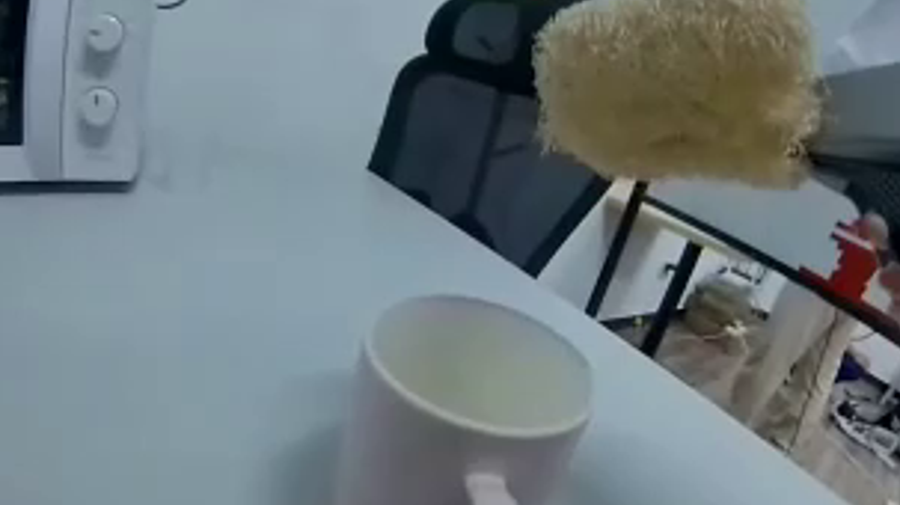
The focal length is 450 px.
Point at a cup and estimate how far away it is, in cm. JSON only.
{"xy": [444, 458], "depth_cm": 12.0}
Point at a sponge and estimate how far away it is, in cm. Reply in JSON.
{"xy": [666, 78], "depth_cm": 11.6}
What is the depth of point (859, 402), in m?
2.28
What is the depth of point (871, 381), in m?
2.55
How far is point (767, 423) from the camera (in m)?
1.47
